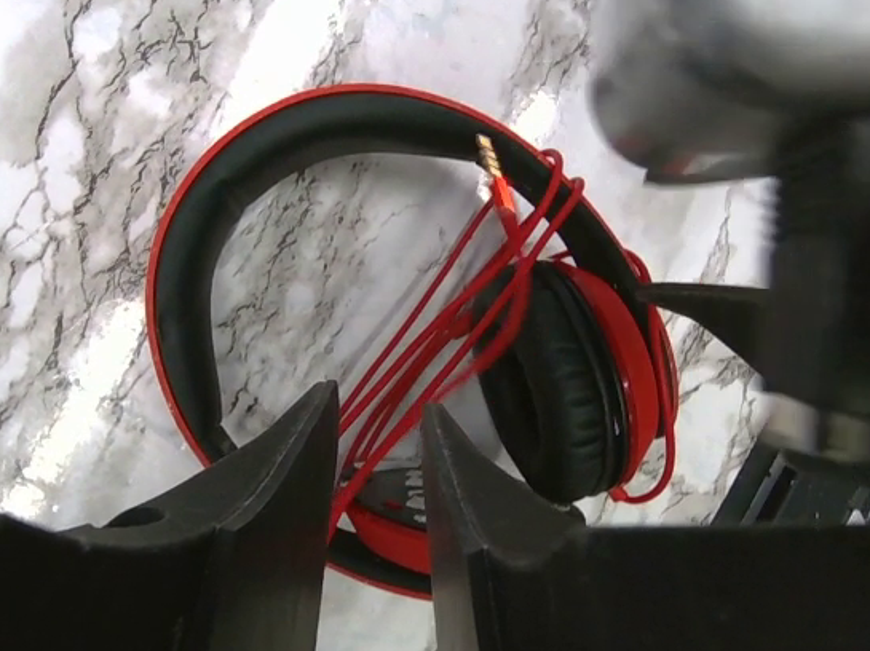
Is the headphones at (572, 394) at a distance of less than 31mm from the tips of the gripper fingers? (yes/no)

no

